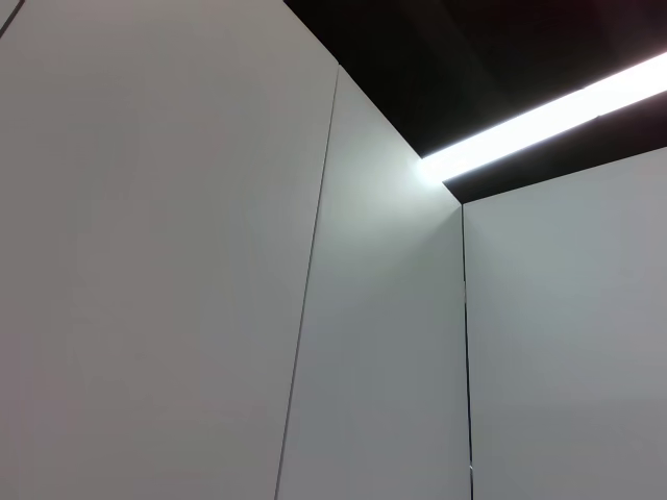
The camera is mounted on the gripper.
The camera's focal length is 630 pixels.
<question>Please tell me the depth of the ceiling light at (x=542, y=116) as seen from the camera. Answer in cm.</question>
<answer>Around 274.2 centimeters.</answer>
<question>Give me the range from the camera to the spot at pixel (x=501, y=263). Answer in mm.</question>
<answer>Around 1110 millimeters.</answer>
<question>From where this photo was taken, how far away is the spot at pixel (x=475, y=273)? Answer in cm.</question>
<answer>Around 113.5 centimeters.</answer>
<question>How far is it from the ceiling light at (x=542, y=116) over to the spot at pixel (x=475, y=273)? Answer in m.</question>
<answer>Around 1.846 meters.</answer>
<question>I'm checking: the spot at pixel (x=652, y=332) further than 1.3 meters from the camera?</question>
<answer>No.</answer>
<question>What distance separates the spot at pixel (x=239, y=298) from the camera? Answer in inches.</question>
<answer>Around 25.4 inches.</answer>
